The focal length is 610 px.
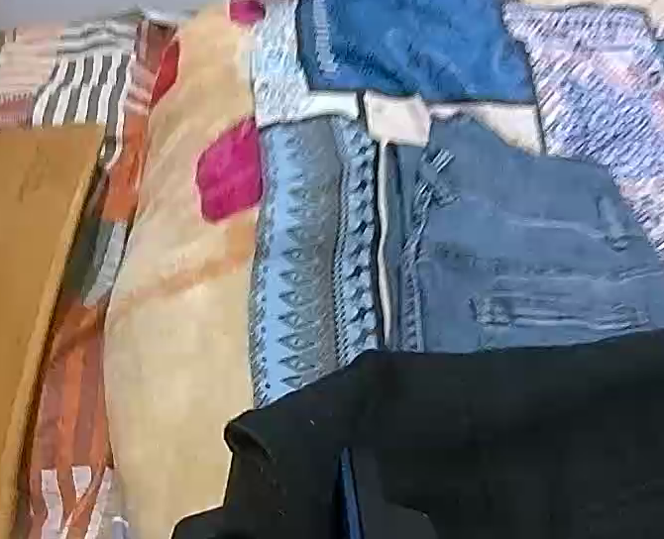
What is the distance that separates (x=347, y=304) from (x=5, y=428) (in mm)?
229

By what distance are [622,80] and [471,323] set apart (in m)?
0.345

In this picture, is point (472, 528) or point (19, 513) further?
point (19, 513)

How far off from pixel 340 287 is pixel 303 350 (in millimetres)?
53

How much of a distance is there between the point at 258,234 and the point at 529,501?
268mm

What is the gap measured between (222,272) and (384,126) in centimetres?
17.5

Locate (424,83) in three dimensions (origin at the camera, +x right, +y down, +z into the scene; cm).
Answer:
(7.9, -15.8, 49.8)

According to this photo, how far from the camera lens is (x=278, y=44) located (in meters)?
0.545

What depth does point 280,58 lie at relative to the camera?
528 millimetres

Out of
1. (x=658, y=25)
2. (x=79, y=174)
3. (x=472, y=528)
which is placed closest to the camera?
(x=472, y=528)

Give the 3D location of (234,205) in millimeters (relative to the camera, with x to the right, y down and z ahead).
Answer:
(-68, -45, 425)

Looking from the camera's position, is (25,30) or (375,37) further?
(25,30)

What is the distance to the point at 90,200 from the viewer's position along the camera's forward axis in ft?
1.597

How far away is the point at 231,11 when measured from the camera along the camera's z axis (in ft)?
2.146

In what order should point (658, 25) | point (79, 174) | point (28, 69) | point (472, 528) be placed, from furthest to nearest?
1. point (28, 69)
2. point (658, 25)
3. point (79, 174)
4. point (472, 528)

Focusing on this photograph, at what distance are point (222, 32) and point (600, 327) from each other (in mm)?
477

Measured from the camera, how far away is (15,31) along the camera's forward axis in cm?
73.2

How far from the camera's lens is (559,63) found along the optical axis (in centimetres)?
52.2

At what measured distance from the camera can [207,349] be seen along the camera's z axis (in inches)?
13.55

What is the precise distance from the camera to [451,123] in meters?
0.436

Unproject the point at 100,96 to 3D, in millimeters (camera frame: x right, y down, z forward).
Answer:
(-260, -200, 640)

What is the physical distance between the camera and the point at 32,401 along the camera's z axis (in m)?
0.350

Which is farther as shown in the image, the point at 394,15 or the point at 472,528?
the point at 394,15
